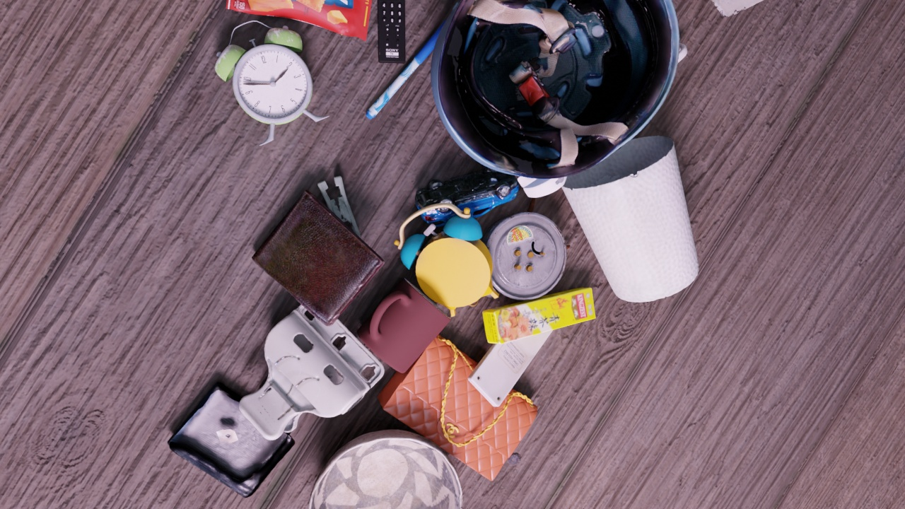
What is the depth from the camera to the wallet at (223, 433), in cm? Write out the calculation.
Edge pixels: (192, 412), (269, 472)
Actual span parallel to the image plane ≈ 11.3 cm
Span in pixels = √((269 − 192)² + (472 − 412)²) = 98 px
Focal length ≈ 650 px
Depth = focal length × actual span ÷ span in pixels = 650 × 11.3 ÷ 98 = 74.9 cm
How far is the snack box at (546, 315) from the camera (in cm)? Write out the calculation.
Edge pixels: (484, 328), (594, 302)
Actual span parallel to the image plane ≈ 13.7 cm
Span in pixels = √((594 − 484)² + (328 − 302)²) = 113 px
Depth = focal length × actual span ÷ span in pixels = 650 × 13.7 ÷ 113 = 78.8 cm
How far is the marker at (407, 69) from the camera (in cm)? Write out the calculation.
Edge pixels: (443, 25), (366, 117)
Actual span parallel to the image plane ≈ 13.5 cm
Span in pixels = √((443 − 366)² + (117 − 25)²) = 120 px
Depth = focal length × actual span ÷ span in pixels = 650 × 13.5 ÷ 120 = 73.1 cm
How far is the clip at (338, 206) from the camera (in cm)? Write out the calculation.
Edge pixels: (338, 176), (358, 236)
Actual span parallel to the image plane ≈ 7.2 cm
Span in pixels = √((358 − 338)² + (236 − 176)²) = 63 px
Depth = focal length × actual span ÷ span in pixels = 650 × 7.2 ÷ 63 = 74.3 cm
